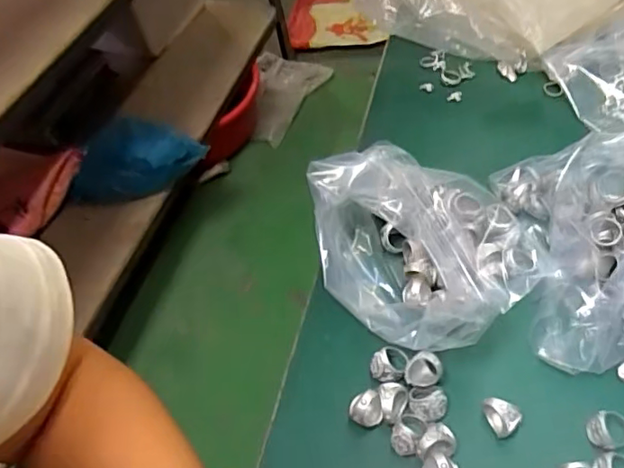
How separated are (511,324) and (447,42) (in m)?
0.35

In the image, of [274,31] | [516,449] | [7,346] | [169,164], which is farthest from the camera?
[274,31]

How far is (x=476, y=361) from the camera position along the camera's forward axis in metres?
0.40

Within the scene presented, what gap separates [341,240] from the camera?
1.481ft

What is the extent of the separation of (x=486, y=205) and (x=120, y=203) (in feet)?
3.27

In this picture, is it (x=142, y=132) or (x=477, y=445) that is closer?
(x=477, y=445)

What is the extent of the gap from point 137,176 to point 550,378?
1010 millimetres

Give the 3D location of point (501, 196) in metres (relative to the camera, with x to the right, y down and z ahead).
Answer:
(0.168, -0.033, 0.474)

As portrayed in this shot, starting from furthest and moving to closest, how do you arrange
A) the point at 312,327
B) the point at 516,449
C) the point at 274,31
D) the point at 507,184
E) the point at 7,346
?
the point at 274,31, the point at 507,184, the point at 312,327, the point at 516,449, the point at 7,346

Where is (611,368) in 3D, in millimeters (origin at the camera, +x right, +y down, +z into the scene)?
(216, 97, 371)

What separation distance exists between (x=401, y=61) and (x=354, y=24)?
1.25m

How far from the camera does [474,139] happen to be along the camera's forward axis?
55.8 cm

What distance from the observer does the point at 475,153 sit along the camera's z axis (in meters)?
0.56

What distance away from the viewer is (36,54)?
1142 mm

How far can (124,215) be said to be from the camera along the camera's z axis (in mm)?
1287

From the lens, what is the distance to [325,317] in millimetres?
431

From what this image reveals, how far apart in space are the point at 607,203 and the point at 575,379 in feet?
0.50

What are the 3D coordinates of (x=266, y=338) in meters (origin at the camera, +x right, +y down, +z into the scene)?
(-0.087, 0.229, 1.264)

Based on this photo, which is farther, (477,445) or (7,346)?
(477,445)

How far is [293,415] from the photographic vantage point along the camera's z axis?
400mm

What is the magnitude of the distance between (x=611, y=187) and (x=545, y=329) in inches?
5.35

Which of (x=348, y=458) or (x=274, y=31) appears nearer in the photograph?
(x=348, y=458)

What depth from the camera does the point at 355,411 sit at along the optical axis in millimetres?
369
